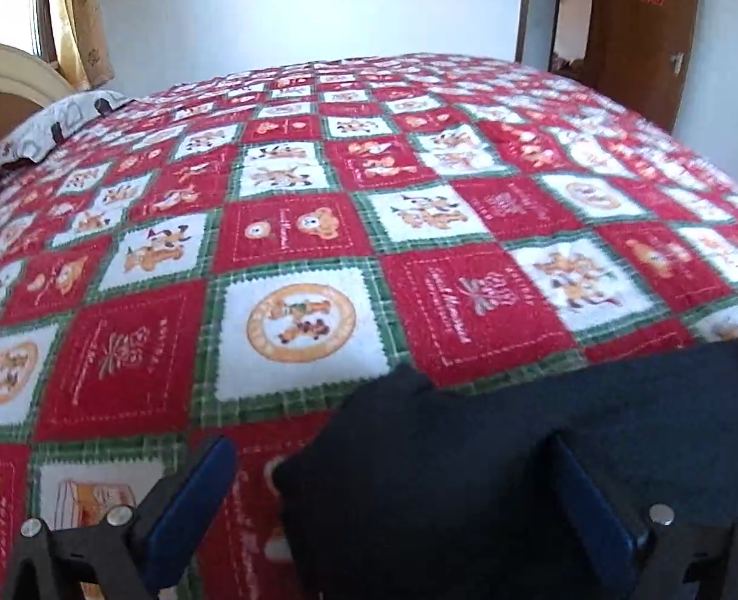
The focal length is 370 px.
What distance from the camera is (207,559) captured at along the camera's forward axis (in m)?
0.091

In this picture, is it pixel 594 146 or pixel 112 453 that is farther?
pixel 594 146

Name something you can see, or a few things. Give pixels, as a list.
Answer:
- brown door (640,20)

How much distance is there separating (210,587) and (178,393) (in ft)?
0.264

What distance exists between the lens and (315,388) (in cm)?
14.3

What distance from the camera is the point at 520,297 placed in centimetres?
18.7

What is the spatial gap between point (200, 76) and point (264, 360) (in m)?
2.199

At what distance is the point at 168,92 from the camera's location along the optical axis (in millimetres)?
916

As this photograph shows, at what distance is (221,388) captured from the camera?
141mm

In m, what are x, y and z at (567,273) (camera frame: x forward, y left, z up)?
(0.203, -0.120, 0.018)

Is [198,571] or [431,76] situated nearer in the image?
[198,571]

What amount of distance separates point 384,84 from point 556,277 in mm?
621

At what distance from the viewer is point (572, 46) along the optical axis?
2914 mm

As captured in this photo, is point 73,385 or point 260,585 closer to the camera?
point 260,585

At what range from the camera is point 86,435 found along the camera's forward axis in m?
0.119

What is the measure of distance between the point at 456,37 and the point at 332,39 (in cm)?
74.9

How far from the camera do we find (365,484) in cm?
9.8

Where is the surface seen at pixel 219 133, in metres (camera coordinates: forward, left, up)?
(0.421, 0.195, 0.220)
